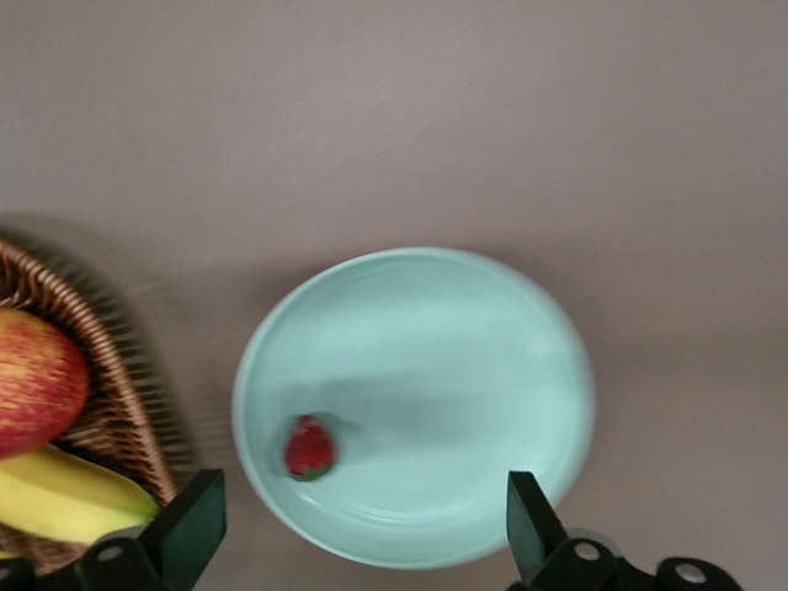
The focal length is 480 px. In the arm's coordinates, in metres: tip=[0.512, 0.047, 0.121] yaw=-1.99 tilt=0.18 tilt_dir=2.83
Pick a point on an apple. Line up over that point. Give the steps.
Apple: pixel (37, 383)
Spot straight below the gripper: (375, 354)
Error right in the image ≈ -0.157 m
Error up in the image ≈ 0.010 m, ignoring height (the point only appears below the landing spot because of the viewpoint)
Image right, in the arm's axes = (cos(yaw), sin(yaw)) = (cos(-1.99), sin(-1.99)) = (-0.407, -0.913)
Image up, in the arm's axes = (-sin(yaw), cos(yaw)) = (0.913, -0.407)
Move = error right * image right + error up * image up = -0.157 * (-0.407, -0.913) + 0.010 * (0.913, -0.407) = (0.073, 0.139) m
New position = tip + move = (0.512, 0.047) + (0.073, 0.139) = (0.585, 0.186) m
Length of the move = sqrt(0.073^2 + 0.139^2) = 0.157 m
Lined up before moving (within 0.02 m)? 0.157 >= 0.02, so no
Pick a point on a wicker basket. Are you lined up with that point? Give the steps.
Wicker basket: pixel (117, 406)
Spot straight below the gripper: (375, 354)
Error right in the image ≈ -0.145 m
Error up in the image ≈ -0.022 m
Image right, in the arm's axes = (cos(yaw), sin(yaw)) = (cos(-1.99), sin(-1.99)) = (-0.407, -0.913)
Image up, in the arm's axes = (-sin(yaw), cos(yaw)) = (0.913, -0.407)
Move = error right * image right + error up * image up = -0.145 * (-0.407, -0.913) + (-0.022) * (0.913, -0.407) = (0.039, 0.141) m
New position = tip + move = (0.512, 0.047) + (0.039, 0.141) = (0.551, 0.188) m
Length of the move = sqrt(0.039^2 + 0.141^2) = 0.146 m
Lined up (within 0.02 m)? 0.146 >= 0.02, so no
